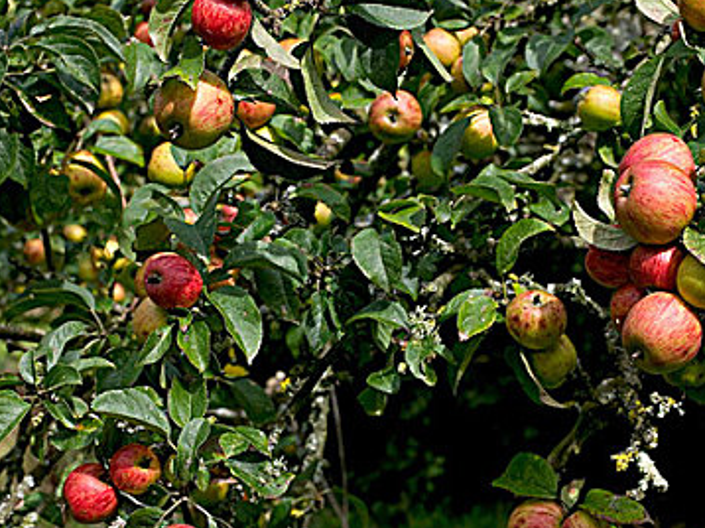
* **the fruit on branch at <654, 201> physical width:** 0.064 m.
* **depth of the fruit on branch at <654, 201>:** 1.103 m.
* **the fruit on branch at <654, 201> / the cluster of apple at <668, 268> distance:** 0.062 m.
